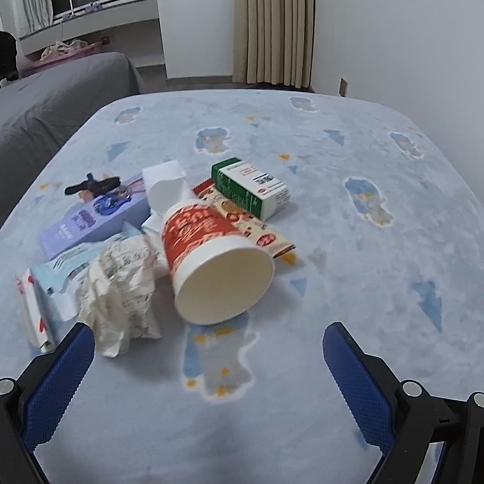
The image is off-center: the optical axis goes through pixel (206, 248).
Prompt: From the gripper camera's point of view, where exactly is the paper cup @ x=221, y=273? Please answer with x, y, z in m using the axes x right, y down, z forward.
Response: (0.008, 0.012, 0.183)

